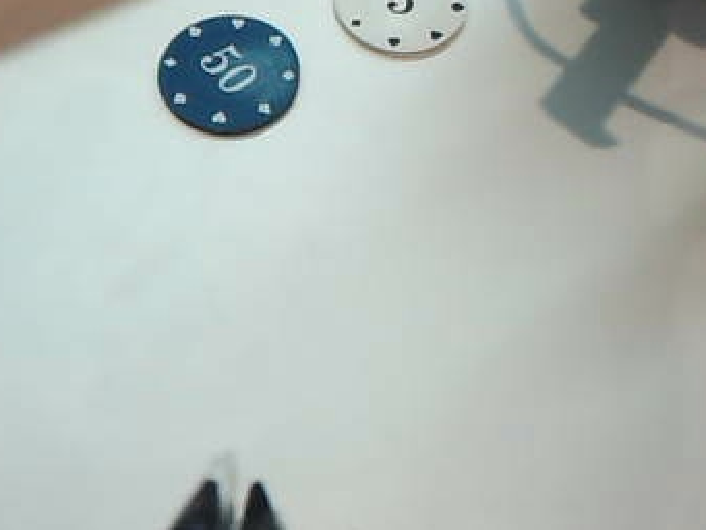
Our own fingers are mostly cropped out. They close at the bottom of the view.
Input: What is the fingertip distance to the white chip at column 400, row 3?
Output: 19.3 cm
